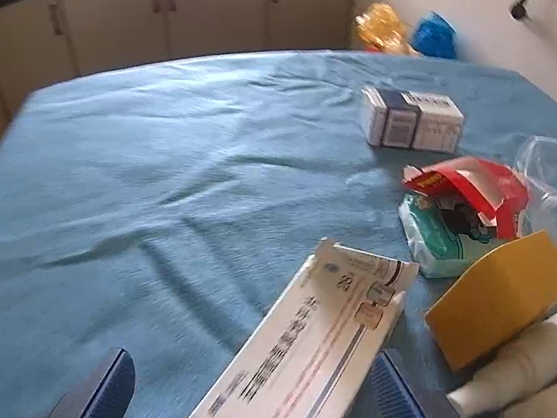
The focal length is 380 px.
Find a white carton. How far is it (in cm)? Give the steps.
Position in the image: (306, 373)
Edges: (256, 326), (358, 392)
Span in pixels = sqrt((358 - 256)^2 + (392 - 326)^2) = 121 px
Real span: about 5.0 cm
Distance from the camera = focal length * real span / span in pixels = 380 * 5.0 / 121 = 15.7 cm
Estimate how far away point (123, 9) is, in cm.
105.2
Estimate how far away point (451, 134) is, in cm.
25.6
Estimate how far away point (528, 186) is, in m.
0.177
